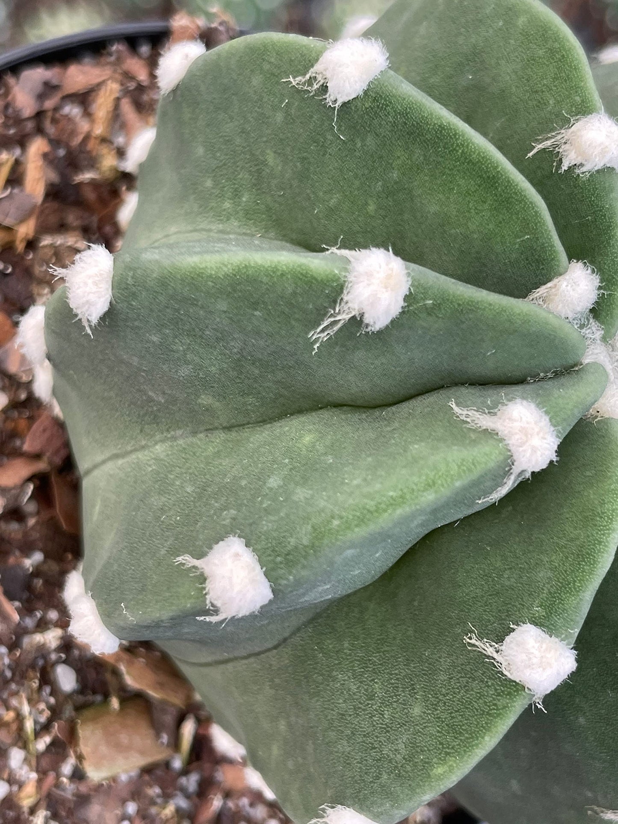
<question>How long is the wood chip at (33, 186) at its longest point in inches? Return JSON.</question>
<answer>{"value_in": 0.6}</answer>
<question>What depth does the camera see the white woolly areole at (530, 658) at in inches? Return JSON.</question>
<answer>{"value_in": 3.5}</answer>
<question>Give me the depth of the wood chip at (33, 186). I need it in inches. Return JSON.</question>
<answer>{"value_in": 5.5}</answer>
